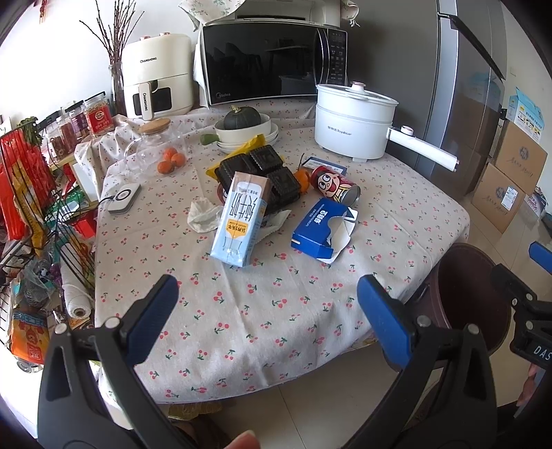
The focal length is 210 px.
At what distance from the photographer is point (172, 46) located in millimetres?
431

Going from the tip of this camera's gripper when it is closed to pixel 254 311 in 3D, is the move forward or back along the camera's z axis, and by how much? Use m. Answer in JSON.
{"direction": "forward", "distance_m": 0.109}

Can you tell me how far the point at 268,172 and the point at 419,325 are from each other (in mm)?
320

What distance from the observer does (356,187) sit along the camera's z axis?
0.336 m

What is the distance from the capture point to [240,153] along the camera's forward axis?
376 millimetres

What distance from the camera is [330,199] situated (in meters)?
0.357

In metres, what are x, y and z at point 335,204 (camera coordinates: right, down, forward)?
(0.111, -0.020, 0.332)

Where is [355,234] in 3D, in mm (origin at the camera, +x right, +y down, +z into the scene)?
(140, 27, 314)

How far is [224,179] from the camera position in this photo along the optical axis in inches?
13.29

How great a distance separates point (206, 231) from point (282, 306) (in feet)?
0.571

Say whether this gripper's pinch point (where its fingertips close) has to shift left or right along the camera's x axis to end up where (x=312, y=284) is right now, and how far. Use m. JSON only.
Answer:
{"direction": "right", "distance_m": 0.060}

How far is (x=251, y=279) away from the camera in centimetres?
27.4

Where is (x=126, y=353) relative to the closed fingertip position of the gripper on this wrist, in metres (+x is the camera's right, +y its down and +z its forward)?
(-0.052, 0.016, -0.077)

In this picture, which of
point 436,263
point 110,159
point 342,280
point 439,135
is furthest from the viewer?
point 110,159

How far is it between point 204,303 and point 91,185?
646 millimetres

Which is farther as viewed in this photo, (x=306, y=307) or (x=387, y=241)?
(x=387, y=241)

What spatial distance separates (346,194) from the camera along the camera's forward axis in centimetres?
32.9

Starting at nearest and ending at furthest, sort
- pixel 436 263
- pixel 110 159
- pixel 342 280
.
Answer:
pixel 342 280 < pixel 436 263 < pixel 110 159

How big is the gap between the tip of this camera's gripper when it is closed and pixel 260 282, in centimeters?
15.1

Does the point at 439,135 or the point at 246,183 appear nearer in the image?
the point at 246,183

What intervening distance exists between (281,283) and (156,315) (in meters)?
0.206

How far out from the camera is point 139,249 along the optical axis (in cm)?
30.8

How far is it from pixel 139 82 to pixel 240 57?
31.7 cm

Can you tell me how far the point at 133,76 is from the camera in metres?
0.447

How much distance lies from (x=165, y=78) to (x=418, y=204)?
75.0 centimetres

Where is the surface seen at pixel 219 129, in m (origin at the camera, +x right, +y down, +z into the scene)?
(-0.119, -0.222, 0.496)

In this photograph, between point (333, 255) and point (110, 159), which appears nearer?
point (333, 255)
